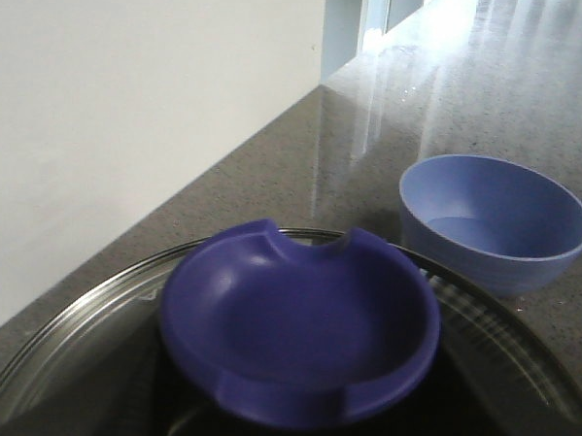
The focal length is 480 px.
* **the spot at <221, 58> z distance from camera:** 19.4 inches
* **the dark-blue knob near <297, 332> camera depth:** 4.1 inches
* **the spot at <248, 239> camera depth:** 4.7 inches
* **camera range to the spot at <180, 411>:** 5.8 inches
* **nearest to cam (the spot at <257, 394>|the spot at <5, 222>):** The spot at <257, 394>
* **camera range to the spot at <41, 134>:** 12.7 inches
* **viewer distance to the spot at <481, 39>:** 39.1 inches
